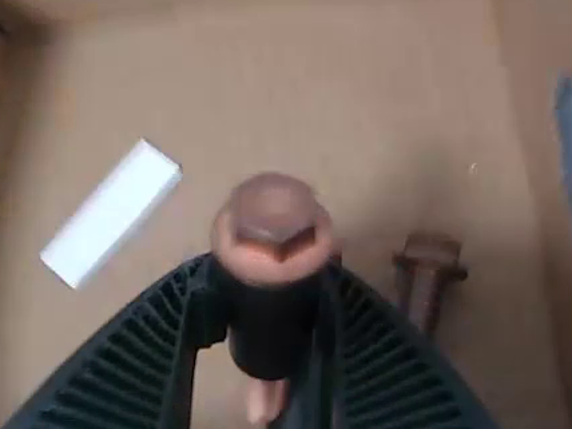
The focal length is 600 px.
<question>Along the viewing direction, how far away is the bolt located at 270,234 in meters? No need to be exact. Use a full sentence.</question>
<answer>Measured from the camera, the bolt located at 270,234 is 0.10 metres away.</answer>
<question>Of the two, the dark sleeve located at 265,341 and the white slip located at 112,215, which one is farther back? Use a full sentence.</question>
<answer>Looking at the dark sleeve located at 265,341 and the white slip located at 112,215, the one further back is the white slip.</answer>
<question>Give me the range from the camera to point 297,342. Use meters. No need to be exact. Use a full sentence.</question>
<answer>Measured from the camera, point 297,342 is 0.13 metres away.</answer>
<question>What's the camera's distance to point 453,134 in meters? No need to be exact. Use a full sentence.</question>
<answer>Point 453,134 lies at roughly 0.20 metres from the camera.</answer>
